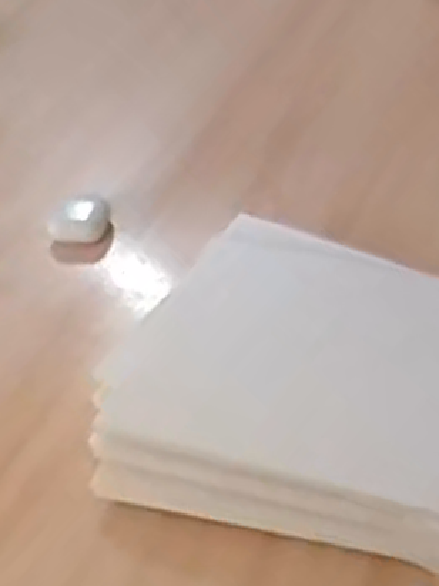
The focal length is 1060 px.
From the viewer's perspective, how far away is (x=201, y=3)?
1087mm

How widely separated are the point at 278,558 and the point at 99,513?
11.5cm

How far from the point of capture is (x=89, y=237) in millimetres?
883

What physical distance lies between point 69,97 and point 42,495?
471 mm

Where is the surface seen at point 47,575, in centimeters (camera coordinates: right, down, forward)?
(-10.3, 16.7, 65.1)

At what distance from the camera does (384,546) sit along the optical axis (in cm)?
62.2

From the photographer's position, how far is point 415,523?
606 mm

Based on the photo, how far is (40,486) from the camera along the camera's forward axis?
0.69 metres

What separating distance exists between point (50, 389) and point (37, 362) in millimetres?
39

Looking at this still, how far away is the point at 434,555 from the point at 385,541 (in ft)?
0.09

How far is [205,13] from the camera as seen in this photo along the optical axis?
107.8 cm

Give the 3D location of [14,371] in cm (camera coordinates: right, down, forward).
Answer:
(-15.2, 5.7, 79.2)

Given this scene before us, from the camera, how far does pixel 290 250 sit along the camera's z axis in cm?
76.6

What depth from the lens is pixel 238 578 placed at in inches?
24.82

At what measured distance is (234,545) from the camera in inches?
25.33

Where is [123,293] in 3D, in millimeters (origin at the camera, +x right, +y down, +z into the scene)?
(-77, -1, 843)
